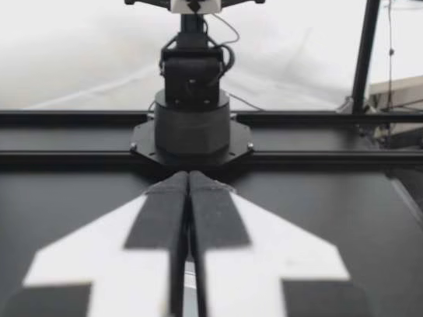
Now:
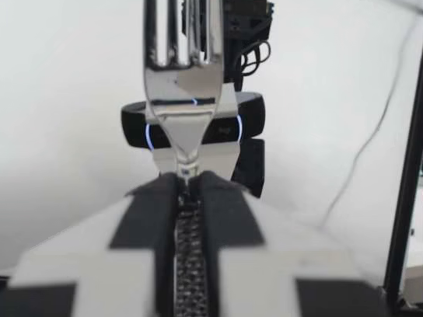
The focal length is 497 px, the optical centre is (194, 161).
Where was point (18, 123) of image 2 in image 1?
out of view
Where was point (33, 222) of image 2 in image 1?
[47, 63]
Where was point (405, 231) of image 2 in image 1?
[369, 45]
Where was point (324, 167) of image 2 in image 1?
out of view
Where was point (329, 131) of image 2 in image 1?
out of view
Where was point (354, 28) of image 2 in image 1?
out of view
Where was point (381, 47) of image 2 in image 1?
out of view
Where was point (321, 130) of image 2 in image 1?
out of view
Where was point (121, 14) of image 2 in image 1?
out of view
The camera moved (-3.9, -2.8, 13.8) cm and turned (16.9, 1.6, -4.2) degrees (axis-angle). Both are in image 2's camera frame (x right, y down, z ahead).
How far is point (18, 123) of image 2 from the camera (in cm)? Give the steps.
In image 1: out of view, so can't triangulate
Depth by eye: about 80.6 cm
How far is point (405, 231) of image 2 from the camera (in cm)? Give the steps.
In image 1: (369, 45)
Lens distortion: small
Corrected for the turn = (369, 45) rotated by (-16.9, -1.6, 4.2) degrees = (353, 206)
Parallax in x = 353 - 405 = -52 px
Pixels from centre = 353 - 194 = 159 px
Depth = (focal length * move right - pixels from centre * move ahead) / parallax = (497 * (-3.9) - 159 * 13.8) / (-52) = (-1938.3 - 2194.2) / (-52) = -4132.5 / (-52) = 79.5 cm
